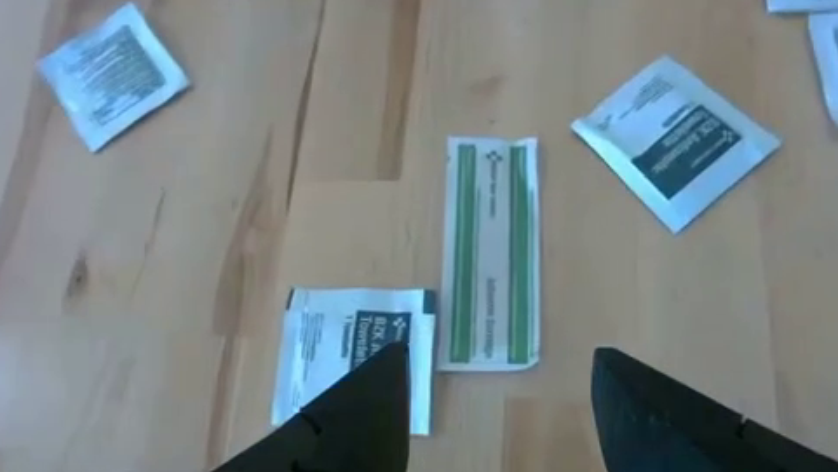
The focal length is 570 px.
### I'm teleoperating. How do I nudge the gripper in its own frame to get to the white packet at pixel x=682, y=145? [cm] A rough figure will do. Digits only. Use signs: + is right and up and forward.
7, 3, 11

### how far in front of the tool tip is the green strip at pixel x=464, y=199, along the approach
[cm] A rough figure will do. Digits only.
11

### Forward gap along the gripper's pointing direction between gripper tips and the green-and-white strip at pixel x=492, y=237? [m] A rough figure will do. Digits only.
0.10

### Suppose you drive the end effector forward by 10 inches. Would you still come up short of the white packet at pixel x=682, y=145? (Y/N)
N.

